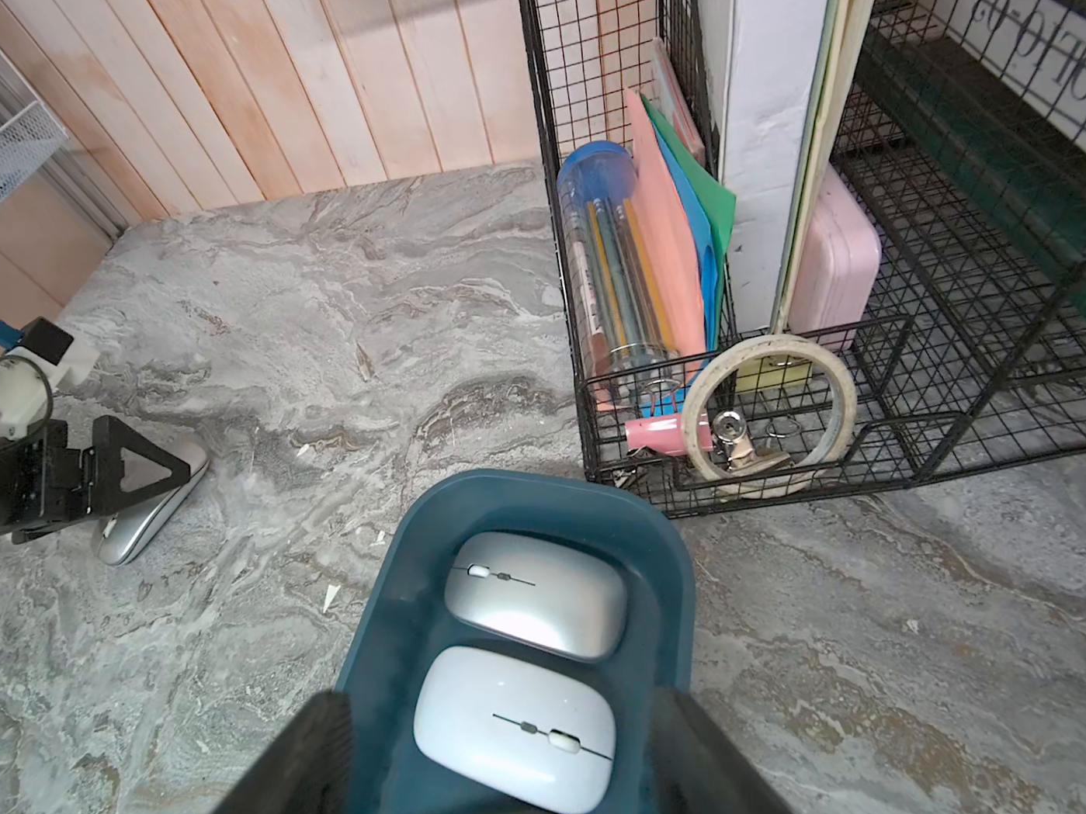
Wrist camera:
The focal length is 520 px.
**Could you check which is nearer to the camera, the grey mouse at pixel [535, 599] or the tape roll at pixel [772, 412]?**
The grey mouse is in front.

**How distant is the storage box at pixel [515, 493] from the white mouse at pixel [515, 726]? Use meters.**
I'd say 0.114 m.

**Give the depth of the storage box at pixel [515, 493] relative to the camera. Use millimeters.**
309 mm, roughly.

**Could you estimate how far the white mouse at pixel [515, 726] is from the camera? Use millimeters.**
268 mm or so.

